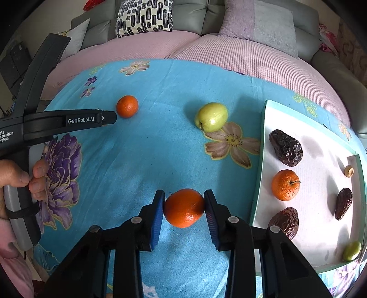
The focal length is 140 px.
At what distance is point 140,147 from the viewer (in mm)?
184

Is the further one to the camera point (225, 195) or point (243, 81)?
point (243, 81)

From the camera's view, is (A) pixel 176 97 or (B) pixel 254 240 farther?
(A) pixel 176 97

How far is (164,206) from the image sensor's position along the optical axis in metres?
0.11

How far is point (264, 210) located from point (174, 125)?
163mm

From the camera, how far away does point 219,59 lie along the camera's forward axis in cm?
32.3

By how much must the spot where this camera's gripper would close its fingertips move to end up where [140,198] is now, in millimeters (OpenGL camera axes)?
(-49, -9, -21)

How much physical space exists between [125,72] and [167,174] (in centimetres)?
30.4

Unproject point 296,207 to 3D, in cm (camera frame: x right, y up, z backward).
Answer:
(14.6, -6.4, -12.7)

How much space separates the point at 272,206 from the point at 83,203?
0.777 ft

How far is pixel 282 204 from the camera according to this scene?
0.13m

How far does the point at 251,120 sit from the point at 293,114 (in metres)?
0.08

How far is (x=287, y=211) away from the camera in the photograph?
4.27 inches

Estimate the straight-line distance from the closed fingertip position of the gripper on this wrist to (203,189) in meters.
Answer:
0.03

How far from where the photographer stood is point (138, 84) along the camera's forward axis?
258mm

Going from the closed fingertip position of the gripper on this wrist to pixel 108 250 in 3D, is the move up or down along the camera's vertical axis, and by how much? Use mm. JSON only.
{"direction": "down", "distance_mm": 20}

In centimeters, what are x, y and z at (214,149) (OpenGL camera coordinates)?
(4.0, 1.1, -17.8)

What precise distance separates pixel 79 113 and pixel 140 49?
505mm

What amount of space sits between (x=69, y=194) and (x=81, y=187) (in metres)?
0.03

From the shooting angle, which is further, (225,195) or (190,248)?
(225,195)

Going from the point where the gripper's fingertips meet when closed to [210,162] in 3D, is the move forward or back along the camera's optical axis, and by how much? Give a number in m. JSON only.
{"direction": "forward", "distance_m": 0.039}

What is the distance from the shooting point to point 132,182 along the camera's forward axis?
15.9 centimetres

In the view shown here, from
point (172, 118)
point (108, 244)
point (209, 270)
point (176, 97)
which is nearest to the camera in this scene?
point (108, 244)

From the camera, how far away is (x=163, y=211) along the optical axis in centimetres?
11.1

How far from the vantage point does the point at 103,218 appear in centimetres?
13.8

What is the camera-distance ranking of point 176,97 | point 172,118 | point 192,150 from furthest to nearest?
1. point 176,97
2. point 172,118
3. point 192,150

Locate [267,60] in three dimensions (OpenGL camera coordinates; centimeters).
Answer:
(27.1, 31.2, -31.0)
